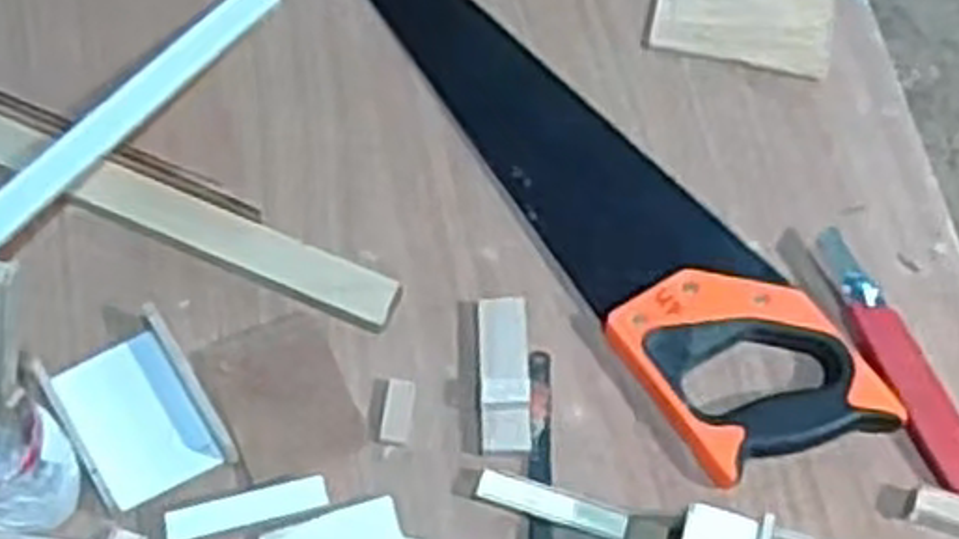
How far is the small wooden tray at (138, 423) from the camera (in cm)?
73.2
